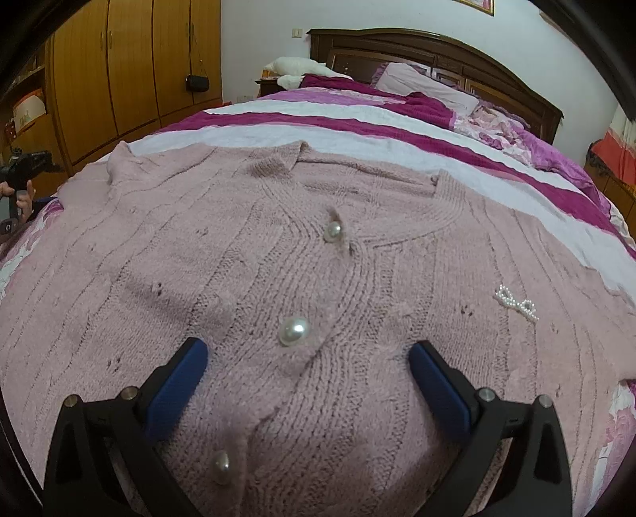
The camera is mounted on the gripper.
- the spot at column 332, row 381 or the spot at column 327, row 234 farther away: the spot at column 327, row 234
- straight-line distance the spot at column 150, row 294 to the spot at column 324, row 137: 31.2 centimetres
- farther of the spot at column 134, row 181 and the spot at column 163, row 325: the spot at column 134, row 181
- depth reading for the spot at column 324, row 137: 31.3 centimetres
